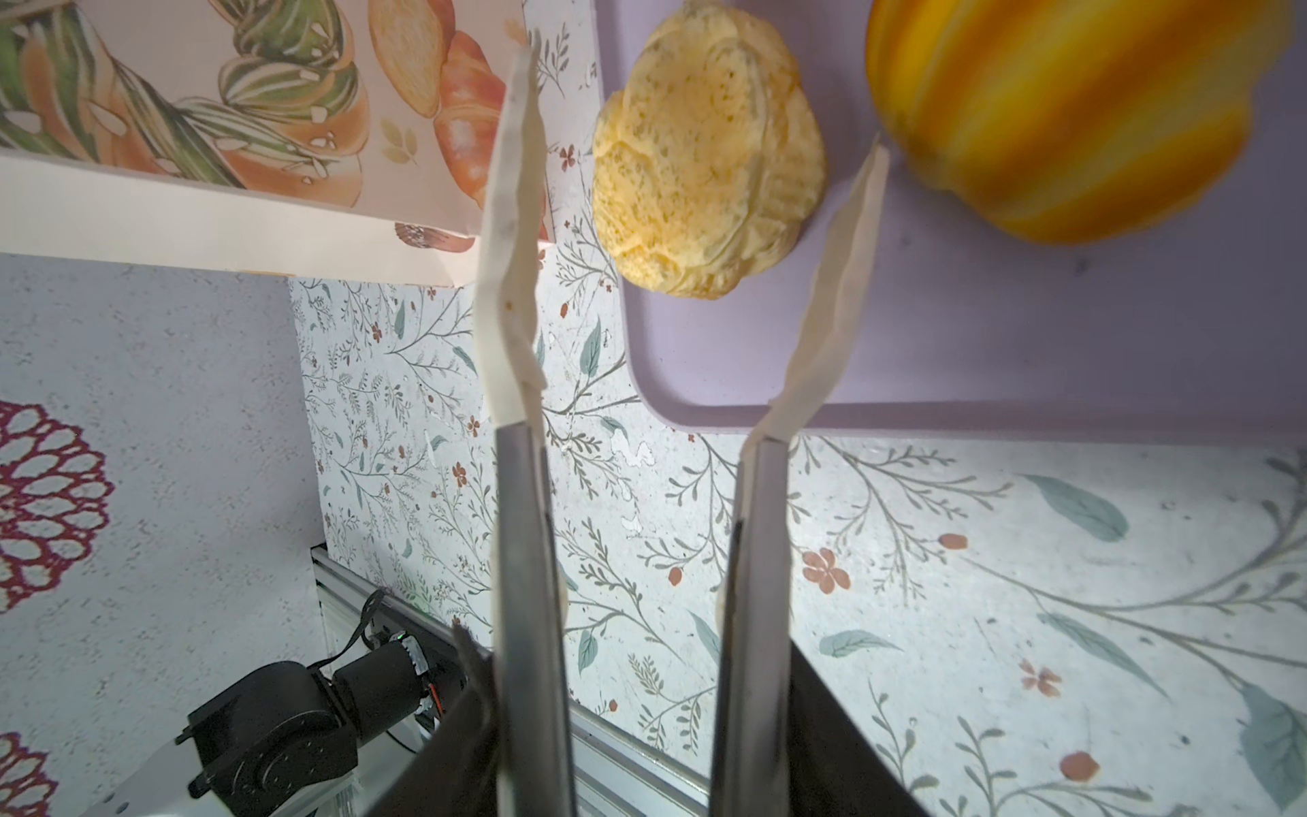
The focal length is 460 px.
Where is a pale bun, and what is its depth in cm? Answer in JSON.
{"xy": [706, 178], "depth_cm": 13.7}
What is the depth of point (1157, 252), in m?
0.118
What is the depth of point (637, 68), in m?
0.154
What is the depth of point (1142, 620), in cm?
13.0
